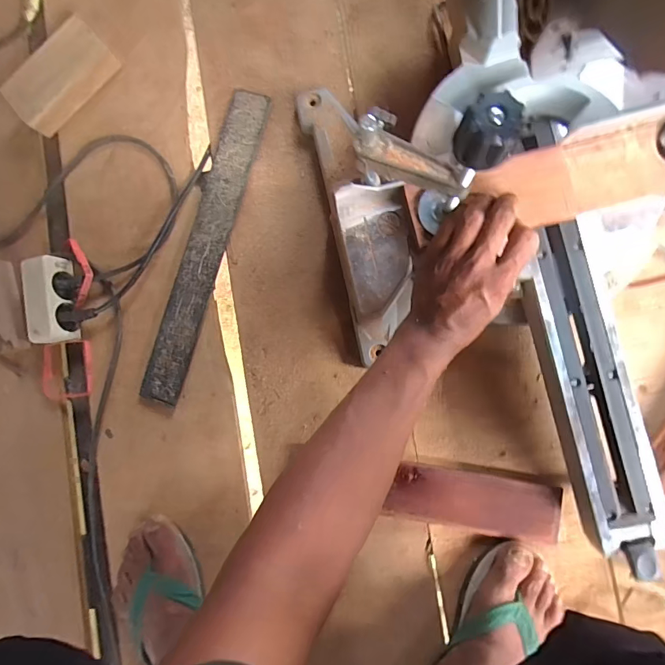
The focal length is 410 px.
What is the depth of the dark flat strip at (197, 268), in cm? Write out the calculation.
Endpoints: (253, 92), (155, 402)
True size ~ 41.1 cm
Size in the image = sqrt((253 - 155)**2 + (402 - 92)**2) = 325 px
Distance = focal length * true size / size in the image = 410 * 41.1 / 325 = 51.8 cm
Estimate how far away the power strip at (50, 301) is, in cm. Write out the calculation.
Endpoints: (44, 255), (55, 344)
True size ~ 11.2 cm
Size in the image = sqrt((55 - 44)**2 + (344 - 255)**2) = 90 px
Distance = focal length * true size / size in the image = 410 * 11.2 / 90 = 51.0 cm
